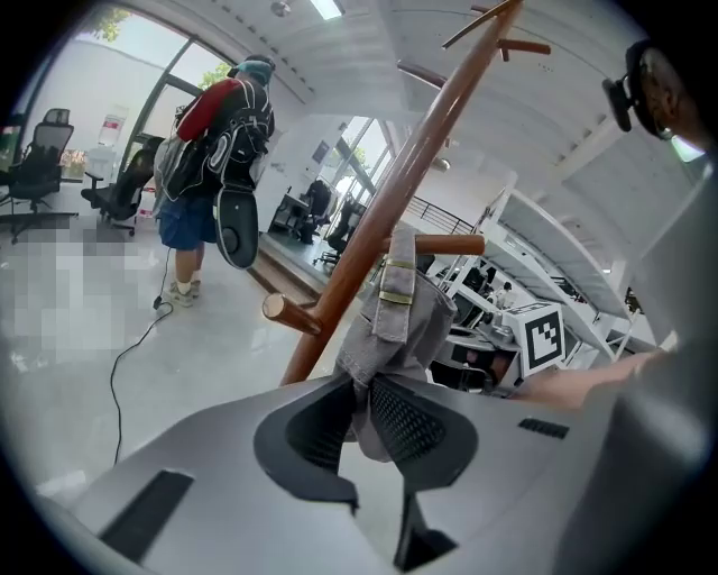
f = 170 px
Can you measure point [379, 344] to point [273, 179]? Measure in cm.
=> 305.9
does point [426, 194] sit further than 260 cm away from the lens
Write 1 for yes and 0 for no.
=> 1
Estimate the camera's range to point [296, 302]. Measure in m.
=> 1.654
